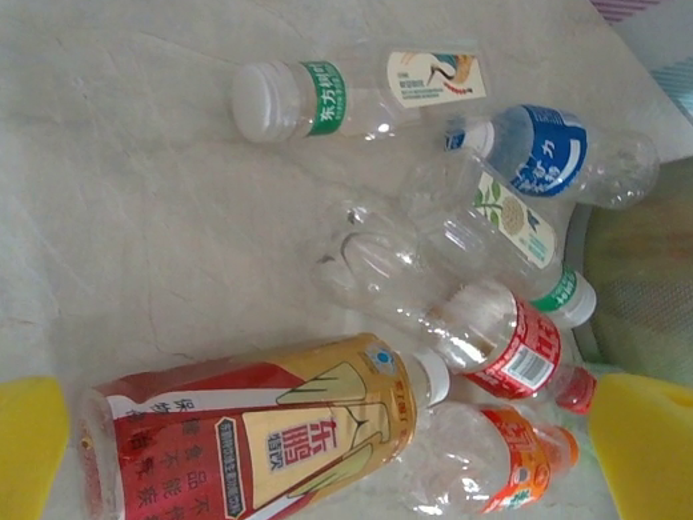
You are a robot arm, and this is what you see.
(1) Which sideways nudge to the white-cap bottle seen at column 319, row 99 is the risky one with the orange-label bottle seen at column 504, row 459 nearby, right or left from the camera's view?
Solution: Right.
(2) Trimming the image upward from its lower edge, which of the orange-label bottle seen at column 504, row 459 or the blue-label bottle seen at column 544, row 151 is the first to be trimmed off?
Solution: The orange-label bottle.
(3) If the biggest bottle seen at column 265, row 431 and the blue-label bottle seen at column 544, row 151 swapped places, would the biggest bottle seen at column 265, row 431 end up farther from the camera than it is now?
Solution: Yes.
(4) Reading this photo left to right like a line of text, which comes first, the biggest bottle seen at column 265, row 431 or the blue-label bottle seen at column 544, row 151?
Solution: The biggest bottle.
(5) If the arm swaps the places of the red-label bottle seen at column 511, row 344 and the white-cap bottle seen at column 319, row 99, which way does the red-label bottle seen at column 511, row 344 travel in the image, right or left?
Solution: Left.
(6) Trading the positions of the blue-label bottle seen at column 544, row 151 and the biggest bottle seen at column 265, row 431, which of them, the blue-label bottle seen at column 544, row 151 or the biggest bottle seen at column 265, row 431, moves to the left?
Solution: The blue-label bottle.
